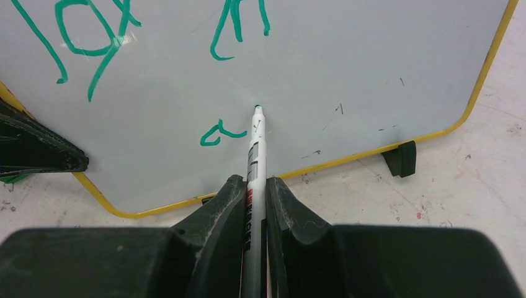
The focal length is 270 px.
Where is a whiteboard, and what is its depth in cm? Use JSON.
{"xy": [356, 69], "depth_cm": 16.6}
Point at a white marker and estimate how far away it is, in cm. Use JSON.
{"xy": [254, 246], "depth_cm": 10.8}
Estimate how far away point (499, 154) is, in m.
0.241
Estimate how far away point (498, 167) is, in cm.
23.7
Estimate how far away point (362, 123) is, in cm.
19.7
